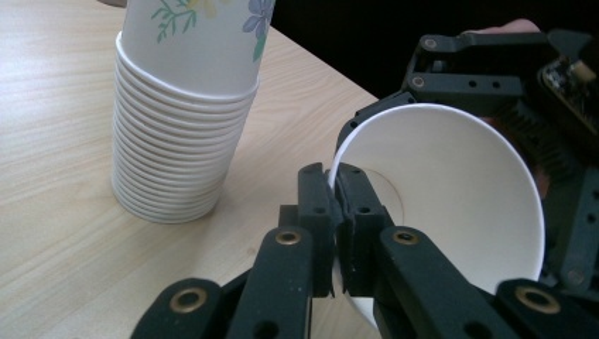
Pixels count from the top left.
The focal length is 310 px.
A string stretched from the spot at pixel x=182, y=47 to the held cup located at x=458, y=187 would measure 5.3 in.
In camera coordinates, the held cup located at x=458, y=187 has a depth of 5.3 in.
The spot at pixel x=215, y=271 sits 7.6 in from the camera.
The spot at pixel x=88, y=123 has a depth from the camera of 9.2 in.
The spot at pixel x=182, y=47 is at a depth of 5.1 in.
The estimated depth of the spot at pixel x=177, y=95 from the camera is 5.5 in.
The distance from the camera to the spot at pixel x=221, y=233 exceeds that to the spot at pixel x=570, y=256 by 4.5 in.
